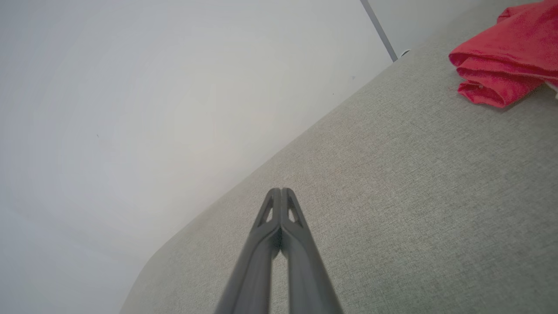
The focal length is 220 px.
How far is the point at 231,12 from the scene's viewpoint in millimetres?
471

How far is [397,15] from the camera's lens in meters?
0.49

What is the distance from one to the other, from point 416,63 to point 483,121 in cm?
17.4

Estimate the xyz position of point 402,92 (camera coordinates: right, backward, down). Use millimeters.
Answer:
(165, -284, -84)

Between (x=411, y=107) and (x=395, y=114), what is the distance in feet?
0.06

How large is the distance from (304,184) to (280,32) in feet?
1.28

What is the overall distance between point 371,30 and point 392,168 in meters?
0.44

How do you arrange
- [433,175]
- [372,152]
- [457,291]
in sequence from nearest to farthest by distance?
[457,291] → [433,175] → [372,152]

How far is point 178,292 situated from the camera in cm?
33.9

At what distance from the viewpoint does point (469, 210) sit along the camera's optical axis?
0.477ft

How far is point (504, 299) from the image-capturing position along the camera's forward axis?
0.11 m

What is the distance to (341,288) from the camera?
17.1 cm

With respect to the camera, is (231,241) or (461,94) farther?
(231,241)

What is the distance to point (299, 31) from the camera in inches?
19.72

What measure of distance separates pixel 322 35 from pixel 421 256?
0.51 metres

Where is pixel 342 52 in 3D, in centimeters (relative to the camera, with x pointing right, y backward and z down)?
(15.9, -52.6, -25.5)

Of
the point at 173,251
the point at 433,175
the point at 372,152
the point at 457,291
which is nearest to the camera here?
the point at 457,291

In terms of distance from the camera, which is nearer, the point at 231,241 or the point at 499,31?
the point at 499,31

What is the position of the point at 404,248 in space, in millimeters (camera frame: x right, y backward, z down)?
(95, -159, 69)

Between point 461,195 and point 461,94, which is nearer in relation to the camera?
point 461,195

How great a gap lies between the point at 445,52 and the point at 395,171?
0.21 meters

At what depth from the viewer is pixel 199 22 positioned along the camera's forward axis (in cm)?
45.9

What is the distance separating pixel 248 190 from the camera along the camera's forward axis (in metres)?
0.41
